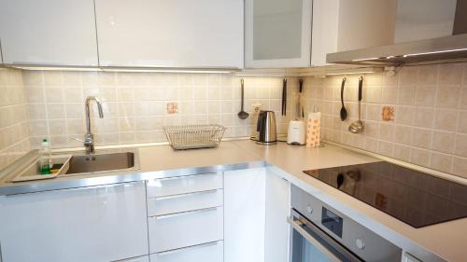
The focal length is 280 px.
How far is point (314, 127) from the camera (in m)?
1.821
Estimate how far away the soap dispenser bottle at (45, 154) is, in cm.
156.4
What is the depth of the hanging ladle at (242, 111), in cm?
205.1
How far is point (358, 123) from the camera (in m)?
1.654
